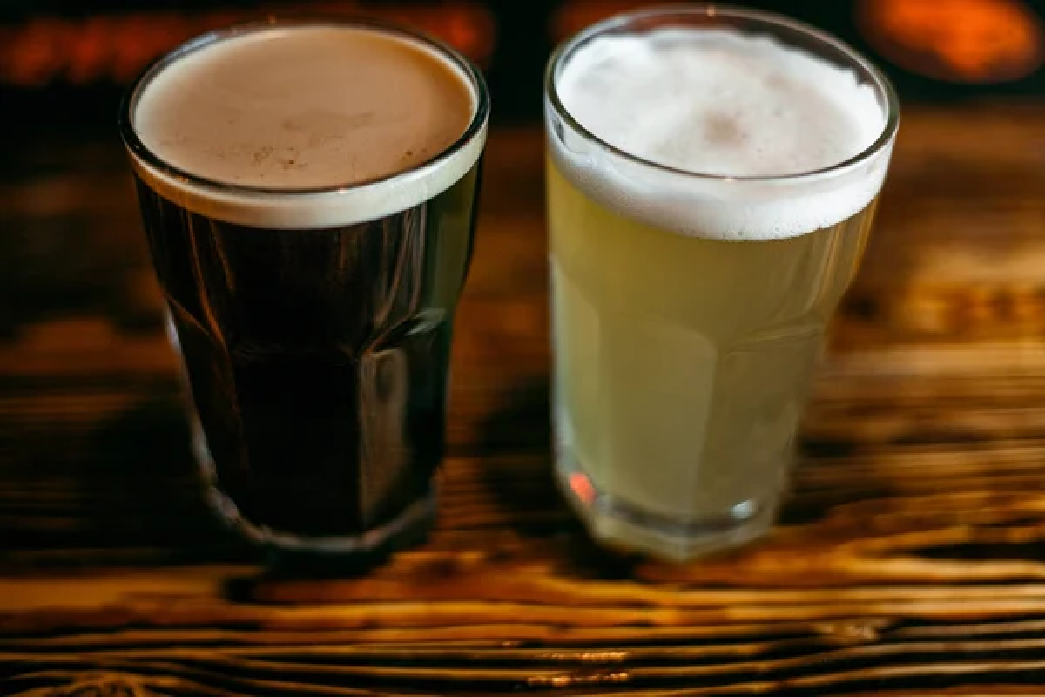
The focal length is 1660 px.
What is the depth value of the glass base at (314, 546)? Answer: Roughly 43.9 cm from the viewpoint.
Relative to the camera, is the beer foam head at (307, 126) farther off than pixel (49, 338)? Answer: no
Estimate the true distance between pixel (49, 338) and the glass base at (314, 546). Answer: That's roughly 11.8 cm.
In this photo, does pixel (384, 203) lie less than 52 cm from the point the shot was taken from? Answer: yes
